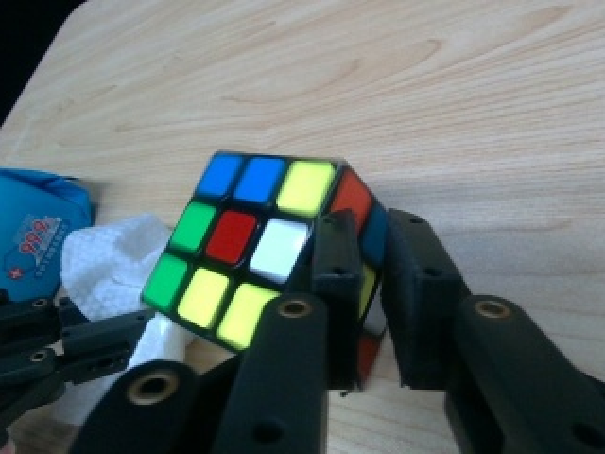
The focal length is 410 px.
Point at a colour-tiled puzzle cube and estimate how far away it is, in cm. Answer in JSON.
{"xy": [241, 239], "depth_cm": 10.7}
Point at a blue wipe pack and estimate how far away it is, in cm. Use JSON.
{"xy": [4, 212], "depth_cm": 23.3}
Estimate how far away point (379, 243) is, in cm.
12.4
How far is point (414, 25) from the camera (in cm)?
20.2
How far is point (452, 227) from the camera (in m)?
0.15
